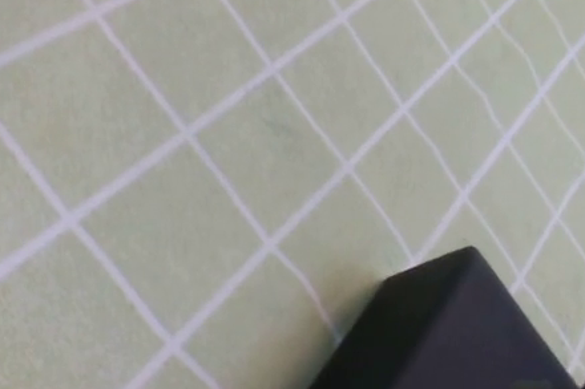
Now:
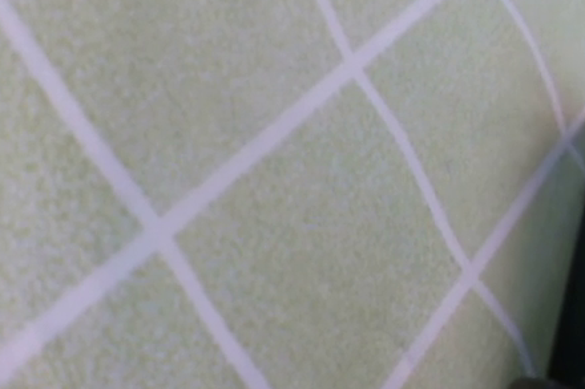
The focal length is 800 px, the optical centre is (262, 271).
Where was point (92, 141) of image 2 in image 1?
out of view
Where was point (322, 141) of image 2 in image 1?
[40, 270]
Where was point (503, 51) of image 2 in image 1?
[206, 193]
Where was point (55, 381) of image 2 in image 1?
out of view
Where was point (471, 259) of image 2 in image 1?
[171, 336]
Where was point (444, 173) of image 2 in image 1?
[148, 280]
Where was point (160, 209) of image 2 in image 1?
out of view
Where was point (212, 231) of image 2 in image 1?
out of view
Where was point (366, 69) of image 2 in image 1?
[79, 221]
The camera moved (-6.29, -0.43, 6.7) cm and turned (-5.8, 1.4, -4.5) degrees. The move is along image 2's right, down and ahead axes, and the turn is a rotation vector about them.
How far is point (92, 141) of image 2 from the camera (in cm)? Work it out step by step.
Same point in image 1: out of view, so can't triangulate
Depth by eye ≈ 9.0 cm
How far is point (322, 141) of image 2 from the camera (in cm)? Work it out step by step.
Same point in image 1: (40, 270)
Lens distortion: small
Without the rotation = (40, 270) rotated by (5.8, -1.4, 4.5) degrees = (21, 170)
Shift in x = 21 − 322 = -301 px
Pixels from centre = 21 − 262 = -241 px
Depth = (focal length × move right − pixels from centre × move ahead) / shift = (800 × (-6.29) − (-241) × 6.7) / (-301) = (-5032 − (-1614.7)) / (-301) = -3417.3 / (-301) = 11.4 cm
